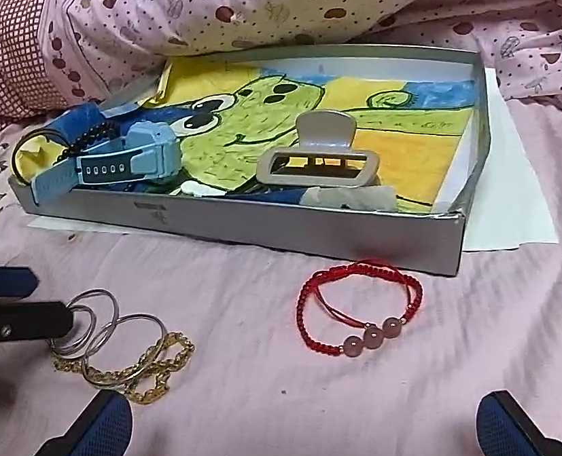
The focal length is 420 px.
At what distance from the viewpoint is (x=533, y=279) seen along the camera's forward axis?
15.7 cm

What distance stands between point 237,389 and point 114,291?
3.95 inches

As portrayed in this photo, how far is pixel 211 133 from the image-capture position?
13.62 inches

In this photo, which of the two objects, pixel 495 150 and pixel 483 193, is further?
pixel 495 150

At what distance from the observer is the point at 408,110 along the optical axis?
12.30 inches

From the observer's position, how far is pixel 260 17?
1.174ft

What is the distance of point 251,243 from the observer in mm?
218

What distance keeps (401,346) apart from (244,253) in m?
0.098

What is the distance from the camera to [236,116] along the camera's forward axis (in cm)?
36.3

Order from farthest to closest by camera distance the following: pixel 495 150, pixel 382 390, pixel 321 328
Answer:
pixel 495 150
pixel 321 328
pixel 382 390

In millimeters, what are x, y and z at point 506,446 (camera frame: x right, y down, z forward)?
(55, 52, 81)

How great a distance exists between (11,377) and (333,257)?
17.7 centimetres

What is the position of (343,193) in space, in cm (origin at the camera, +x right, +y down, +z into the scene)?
(2.6, -1.5, 17.4)

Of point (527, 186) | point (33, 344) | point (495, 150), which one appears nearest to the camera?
point (33, 344)

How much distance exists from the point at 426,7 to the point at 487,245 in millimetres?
298

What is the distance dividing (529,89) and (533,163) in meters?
0.119

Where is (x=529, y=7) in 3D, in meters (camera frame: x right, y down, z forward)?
(0.236, -0.225, 0.315)

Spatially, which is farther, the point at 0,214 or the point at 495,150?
the point at 0,214

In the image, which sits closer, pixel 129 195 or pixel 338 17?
pixel 129 195

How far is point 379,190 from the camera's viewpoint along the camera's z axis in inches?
6.56

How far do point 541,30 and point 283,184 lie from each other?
0.318m

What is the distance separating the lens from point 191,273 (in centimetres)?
21.1

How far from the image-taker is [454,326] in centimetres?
15.1
